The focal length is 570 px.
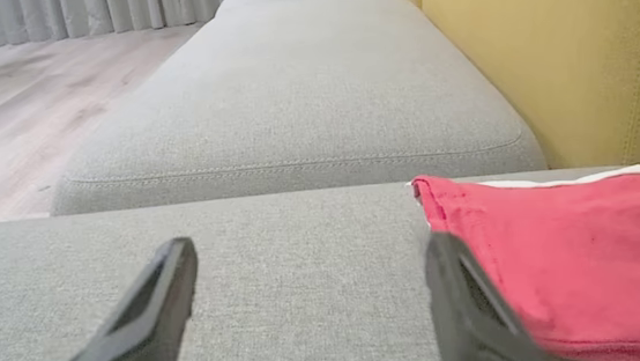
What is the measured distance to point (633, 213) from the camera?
28.7 centimetres

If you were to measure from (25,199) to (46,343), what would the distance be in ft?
4.132

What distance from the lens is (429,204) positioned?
29.9cm

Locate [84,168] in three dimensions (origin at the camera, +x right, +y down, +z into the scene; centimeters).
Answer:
(-26.1, -1.3, 62.6)

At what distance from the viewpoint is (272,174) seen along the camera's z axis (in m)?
0.595

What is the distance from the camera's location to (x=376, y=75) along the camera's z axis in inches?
29.39

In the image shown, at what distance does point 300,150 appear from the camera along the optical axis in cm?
60.4

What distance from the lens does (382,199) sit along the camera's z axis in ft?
1.352

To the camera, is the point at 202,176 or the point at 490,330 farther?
the point at 202,176

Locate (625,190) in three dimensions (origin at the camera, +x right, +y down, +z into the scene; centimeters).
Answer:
(16.7, 0.6, 31.6)

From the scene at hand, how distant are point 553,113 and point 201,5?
10.606ft

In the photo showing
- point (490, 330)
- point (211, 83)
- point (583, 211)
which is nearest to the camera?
point (490, 330)

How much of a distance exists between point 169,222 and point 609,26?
45.7cm

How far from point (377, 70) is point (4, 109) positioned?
6.367 ft

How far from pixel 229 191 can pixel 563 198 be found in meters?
0.365

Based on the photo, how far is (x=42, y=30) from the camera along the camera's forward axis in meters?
3.597

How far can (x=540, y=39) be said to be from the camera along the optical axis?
0.722 meters

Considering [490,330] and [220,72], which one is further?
[220,72]

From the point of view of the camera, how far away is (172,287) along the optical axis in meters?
0.094

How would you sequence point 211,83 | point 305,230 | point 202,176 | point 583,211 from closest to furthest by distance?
point 583,211, point 305,230, point 202,176, point 211,83

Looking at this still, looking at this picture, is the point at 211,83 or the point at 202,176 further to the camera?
the point at 211,83

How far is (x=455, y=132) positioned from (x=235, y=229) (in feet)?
1.039

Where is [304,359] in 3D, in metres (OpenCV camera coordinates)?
(-0.007, 0.081, 0.253)
